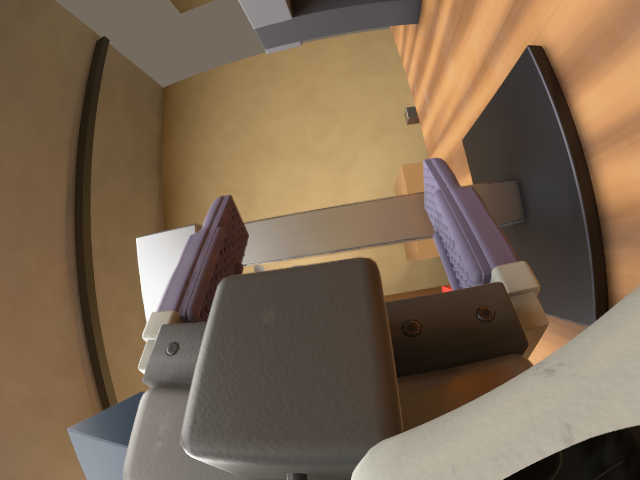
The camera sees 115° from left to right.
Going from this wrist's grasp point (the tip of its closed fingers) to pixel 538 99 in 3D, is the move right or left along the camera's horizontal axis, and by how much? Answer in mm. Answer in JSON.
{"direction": "right", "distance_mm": 119}

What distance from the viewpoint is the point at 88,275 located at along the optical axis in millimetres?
2188

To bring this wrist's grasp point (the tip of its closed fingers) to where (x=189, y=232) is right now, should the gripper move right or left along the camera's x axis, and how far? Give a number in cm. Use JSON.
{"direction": "left", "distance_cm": 9.8}

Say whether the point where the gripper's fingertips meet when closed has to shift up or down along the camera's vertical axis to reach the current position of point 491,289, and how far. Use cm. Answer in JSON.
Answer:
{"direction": "down", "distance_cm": 3.2}

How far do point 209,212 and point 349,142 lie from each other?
341.1cm

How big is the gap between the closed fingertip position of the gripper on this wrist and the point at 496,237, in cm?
8.5

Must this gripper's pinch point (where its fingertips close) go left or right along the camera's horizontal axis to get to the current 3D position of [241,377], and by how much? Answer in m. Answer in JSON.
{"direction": "left", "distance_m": 0.016}

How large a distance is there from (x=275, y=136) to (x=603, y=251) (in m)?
3.652

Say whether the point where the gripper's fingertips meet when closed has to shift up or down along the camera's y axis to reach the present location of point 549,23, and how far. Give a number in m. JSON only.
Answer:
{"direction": "up", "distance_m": 0.098}

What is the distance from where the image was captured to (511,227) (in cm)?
21.1

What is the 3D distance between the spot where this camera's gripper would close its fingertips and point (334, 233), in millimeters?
50

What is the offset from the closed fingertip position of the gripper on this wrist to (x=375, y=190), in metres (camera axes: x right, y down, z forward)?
(0.580, -0.502, 3.132)

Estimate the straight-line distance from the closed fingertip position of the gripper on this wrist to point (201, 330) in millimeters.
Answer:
97

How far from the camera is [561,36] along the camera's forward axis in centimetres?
10.8

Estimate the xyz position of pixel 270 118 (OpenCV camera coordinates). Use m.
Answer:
(-0.584, -1.433, 3.530)

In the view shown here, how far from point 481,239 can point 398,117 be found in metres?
3.584

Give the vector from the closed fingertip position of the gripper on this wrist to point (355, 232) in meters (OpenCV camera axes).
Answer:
(0.018, 0.016, 0.045)

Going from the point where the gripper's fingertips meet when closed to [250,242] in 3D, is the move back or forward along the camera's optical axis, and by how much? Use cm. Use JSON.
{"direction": "forward", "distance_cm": 5.5}

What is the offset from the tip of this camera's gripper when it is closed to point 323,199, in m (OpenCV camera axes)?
(0.032, -0.411, 3.210)

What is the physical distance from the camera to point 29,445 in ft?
3.988
